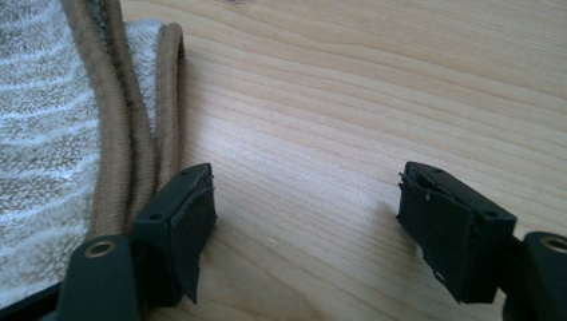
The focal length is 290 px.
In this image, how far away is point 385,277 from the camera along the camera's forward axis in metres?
0.096

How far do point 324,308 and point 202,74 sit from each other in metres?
0.116

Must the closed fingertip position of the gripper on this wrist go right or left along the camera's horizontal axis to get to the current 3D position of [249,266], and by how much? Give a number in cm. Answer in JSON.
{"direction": "left", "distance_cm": 2.0}

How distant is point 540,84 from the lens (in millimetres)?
140

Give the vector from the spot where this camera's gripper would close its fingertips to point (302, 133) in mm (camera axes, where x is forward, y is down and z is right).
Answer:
(13, -18, 0)

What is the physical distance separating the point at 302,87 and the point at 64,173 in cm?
10.6

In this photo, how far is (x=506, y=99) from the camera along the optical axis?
136 mm

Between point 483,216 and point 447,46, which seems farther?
point 447,46

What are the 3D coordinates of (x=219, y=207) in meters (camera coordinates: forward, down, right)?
(0.108, 0.018, -0.023)

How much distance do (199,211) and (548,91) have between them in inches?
6.59

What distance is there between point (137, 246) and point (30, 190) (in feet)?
0.260

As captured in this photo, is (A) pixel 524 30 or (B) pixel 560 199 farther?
(A) pixel 524 30

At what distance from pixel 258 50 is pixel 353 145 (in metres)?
0.073

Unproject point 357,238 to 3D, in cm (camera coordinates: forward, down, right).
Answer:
(10.2, 2.8, 2.6)

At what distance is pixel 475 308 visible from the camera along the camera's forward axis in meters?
0.086

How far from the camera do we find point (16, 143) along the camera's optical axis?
0.119 metres

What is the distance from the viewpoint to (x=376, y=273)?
9.6 centimetres

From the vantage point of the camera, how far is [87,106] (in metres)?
0.126

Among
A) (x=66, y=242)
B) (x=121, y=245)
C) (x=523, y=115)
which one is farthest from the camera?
(x=523, y=115)

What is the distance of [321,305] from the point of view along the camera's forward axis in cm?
9.1

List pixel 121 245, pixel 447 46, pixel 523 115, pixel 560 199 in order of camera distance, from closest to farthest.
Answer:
pixel 121 245 → pixel 560 199 → pixel 523 115 → pixel 447 46

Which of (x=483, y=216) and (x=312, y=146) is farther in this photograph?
(x=312, y=146)

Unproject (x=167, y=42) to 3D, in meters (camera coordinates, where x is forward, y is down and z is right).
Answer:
(0.140, -0.057, -0.056)

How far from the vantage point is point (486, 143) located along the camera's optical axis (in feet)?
0.404

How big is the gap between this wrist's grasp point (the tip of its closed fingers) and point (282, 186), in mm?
10

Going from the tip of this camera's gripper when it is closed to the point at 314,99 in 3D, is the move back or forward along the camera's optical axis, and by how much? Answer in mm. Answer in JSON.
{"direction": "forward", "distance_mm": 23}

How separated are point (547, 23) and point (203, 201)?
21.1 centimetres
